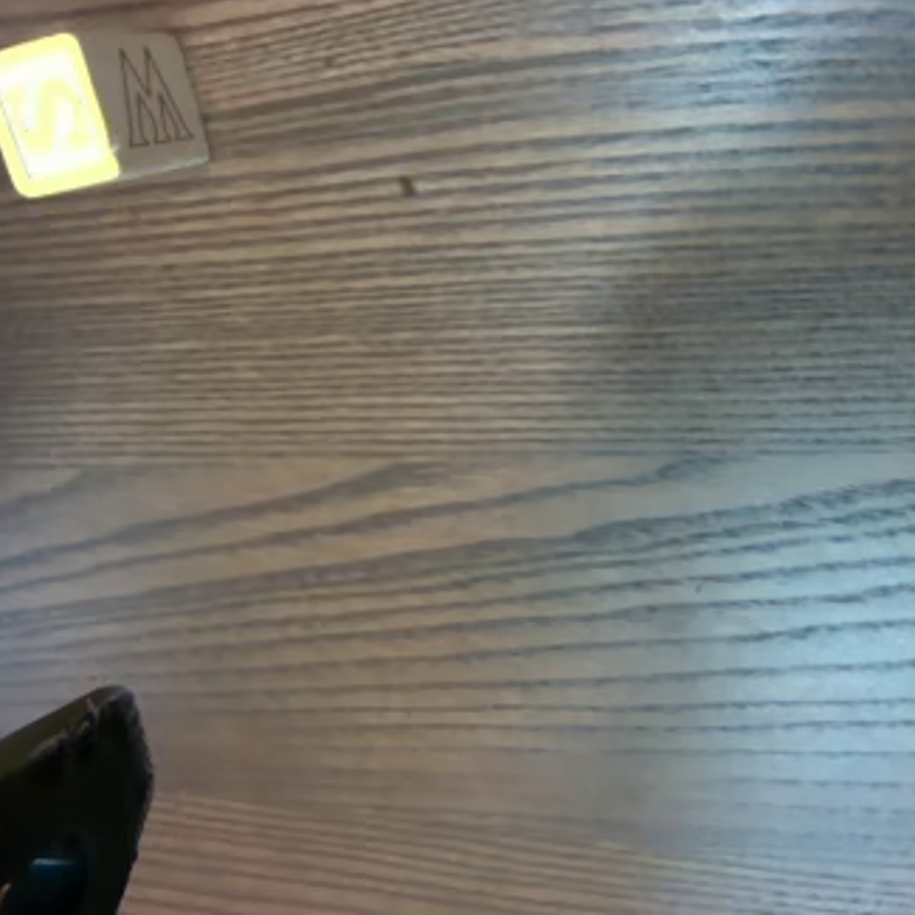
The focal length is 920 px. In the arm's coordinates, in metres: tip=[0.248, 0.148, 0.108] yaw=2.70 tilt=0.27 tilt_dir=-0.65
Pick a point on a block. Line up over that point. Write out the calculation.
Block: pixel (88, 97)
Spot straight below the gripper: (726, 375)
Gap right in the picture ≈ -0.130 m
Gap up in the picture ≈ 0.057 m
Picture right, in the arm's axes = (cos(yaw), sin(yaw)) = (cos(2.70), sin(2.70)) = (-0.904, 0.427)
Picture up, in the arm's axes = (-sin(yaw), cos(yaw)) = (-0.427, -0.904)
Move = gap right * picture right + gap up * picture up = -0.130 * (-0.904, 0.427) + 0.057 * (-0.427, -0.904) = (0.093, -0.107) m
Target = tip + move = (0.248, 0.148) + (0.093, -0.107) = (0.341, 0.041) m
Length of the move = sqrt(0.093^2 + (-0.107)^2) = 0.142 m
Lined up before moving (within 0.02 m)? 0.142 >= 0.02, so no
